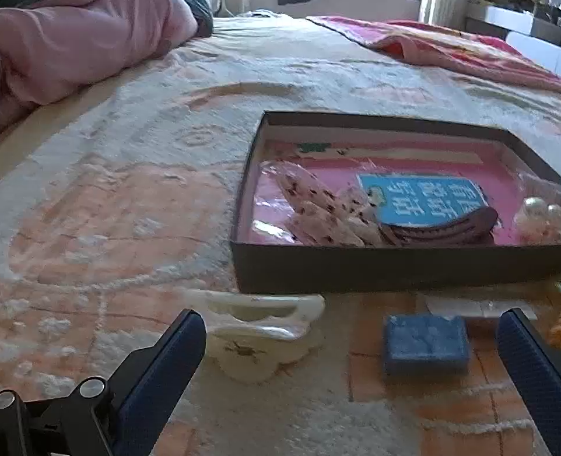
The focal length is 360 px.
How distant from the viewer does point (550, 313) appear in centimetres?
18.9

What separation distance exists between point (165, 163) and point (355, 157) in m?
0.203

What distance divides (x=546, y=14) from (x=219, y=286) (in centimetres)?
280.4

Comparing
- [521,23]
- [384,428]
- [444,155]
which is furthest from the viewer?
[521,23]

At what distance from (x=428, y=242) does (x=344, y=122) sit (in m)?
0.192

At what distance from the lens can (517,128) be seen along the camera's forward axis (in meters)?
0.484

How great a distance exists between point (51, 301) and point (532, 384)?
0.873 feet

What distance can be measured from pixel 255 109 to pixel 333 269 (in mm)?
349

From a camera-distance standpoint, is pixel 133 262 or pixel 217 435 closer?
pixel 217 435

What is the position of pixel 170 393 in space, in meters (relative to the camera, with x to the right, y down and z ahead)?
(-0.032, 0.044, 0.088)

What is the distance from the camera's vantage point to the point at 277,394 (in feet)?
0.538

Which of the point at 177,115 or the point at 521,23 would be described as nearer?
the point at 177,115

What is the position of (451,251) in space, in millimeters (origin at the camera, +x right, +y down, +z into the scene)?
(102, 15, 198)

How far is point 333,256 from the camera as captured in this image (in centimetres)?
20.3

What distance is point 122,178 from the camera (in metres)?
0.346

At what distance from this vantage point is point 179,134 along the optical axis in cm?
43.2

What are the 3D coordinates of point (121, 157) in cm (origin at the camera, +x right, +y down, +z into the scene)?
(-18.7, -7.8, 38.2)

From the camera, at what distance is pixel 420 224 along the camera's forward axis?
272 millimetres

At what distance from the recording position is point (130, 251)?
0.254 meters

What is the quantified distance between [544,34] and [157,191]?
8.386 feet

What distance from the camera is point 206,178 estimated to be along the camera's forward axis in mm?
345

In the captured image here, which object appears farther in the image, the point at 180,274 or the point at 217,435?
the point at 180,274

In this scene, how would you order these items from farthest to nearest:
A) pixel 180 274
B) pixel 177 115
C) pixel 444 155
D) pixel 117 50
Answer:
pixel 117 50 → pixel 177 115 → pixel 444 155 → pixel 180 274
